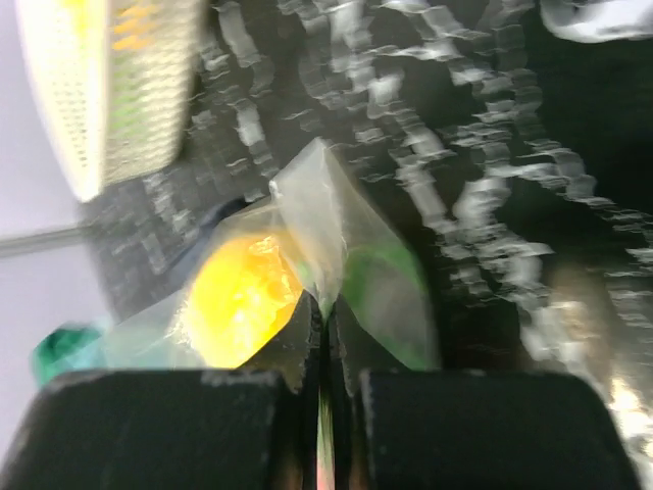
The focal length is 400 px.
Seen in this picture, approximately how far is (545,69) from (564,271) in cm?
7.8

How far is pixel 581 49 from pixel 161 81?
312 millimetres

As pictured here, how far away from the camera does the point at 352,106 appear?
0.734 feet

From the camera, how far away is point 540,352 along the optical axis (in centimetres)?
17.5

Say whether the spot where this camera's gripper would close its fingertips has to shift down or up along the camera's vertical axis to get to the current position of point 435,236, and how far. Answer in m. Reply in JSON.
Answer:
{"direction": "up", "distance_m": 0.026}

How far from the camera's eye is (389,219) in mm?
221

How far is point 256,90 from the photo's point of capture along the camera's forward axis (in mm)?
288

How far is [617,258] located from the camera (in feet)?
0.477

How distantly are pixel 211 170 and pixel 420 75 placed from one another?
23.3 cm

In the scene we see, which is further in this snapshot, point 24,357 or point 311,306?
point 24,357

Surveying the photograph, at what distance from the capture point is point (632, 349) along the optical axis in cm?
14.8

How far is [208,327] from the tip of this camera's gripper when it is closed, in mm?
60

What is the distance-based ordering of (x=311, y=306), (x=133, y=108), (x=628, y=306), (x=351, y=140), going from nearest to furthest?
(x=311, y=306) < (x=628, y=306) < (x=351, y=140) < (x=133, y=108)

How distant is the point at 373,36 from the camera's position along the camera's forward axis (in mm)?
203

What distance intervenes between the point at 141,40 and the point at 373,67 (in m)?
0.197

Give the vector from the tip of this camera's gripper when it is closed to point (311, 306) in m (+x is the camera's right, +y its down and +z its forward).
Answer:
(-0.004, -0.001, -0.024)

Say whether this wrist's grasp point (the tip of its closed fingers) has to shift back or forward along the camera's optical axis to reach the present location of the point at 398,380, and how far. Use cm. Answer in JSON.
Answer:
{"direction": "back", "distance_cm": 11.5}

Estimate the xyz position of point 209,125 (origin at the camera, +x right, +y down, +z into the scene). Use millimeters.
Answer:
(-106, -109, 349)

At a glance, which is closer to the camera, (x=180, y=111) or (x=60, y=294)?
(x=180, y=111)

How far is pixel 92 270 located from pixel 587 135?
3.352 ft

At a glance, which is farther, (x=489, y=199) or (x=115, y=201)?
(x=115, y=201)

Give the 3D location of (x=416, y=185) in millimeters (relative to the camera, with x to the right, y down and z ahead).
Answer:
(44, -33, 204)

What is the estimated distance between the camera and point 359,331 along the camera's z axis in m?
0.103

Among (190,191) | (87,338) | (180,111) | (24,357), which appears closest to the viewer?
(180,111)

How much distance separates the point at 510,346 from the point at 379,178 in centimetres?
10.8

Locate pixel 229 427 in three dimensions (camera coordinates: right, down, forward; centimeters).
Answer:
(-0.8, 1.4, 3.1)

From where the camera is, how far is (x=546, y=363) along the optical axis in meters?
0.174
